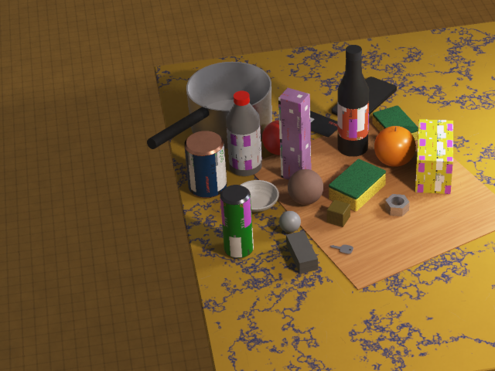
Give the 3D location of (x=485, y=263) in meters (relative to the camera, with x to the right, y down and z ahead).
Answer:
(0.418, 0.138, 2.210)

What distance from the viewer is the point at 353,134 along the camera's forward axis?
242.2 cm

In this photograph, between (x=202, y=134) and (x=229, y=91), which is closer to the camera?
(x=202, y=134)

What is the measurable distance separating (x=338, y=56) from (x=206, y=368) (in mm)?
972

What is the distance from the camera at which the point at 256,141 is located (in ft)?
7.829

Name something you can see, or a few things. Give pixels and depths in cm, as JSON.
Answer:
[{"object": "can", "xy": [206, 164], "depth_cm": 232.7}, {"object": "sponge", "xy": [357, 184], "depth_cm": 233.6}]

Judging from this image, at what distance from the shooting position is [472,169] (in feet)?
7.917

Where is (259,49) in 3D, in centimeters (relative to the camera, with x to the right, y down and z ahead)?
(4.2, -47.5, 440.1)

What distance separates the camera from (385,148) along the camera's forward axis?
2384 millimetres

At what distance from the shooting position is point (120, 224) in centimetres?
371.7

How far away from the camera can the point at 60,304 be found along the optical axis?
3.468 m

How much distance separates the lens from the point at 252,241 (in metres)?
2.246

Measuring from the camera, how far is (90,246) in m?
3.647

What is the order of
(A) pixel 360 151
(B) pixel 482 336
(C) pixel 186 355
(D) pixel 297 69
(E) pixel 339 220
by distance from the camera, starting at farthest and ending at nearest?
(C) pixel 186 355
(D) pixel 297 69
(A) pixel 360 151
(E) pixel 339 220
(B) pixel 482 336

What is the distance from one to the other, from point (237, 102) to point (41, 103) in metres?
1.995

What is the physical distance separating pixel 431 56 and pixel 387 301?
0.758m

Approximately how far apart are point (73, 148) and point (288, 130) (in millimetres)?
1799

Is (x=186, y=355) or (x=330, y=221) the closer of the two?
(x=330, y=221)
